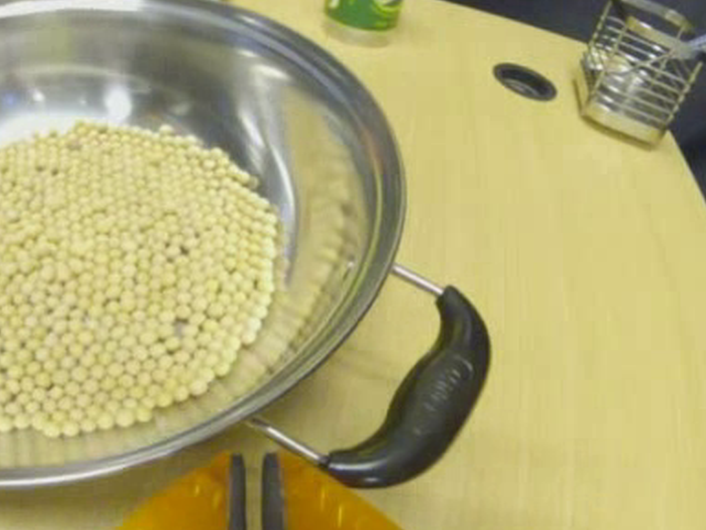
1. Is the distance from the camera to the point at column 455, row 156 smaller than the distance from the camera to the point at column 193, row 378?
no
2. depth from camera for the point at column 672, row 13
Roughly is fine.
17 inches
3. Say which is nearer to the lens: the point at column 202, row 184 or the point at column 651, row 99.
the point at column 202, row 184
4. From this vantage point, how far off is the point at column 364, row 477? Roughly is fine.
6 inches
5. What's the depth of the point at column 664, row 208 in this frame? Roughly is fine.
15 inches
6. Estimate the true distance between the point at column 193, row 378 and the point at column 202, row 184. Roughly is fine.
4 inches
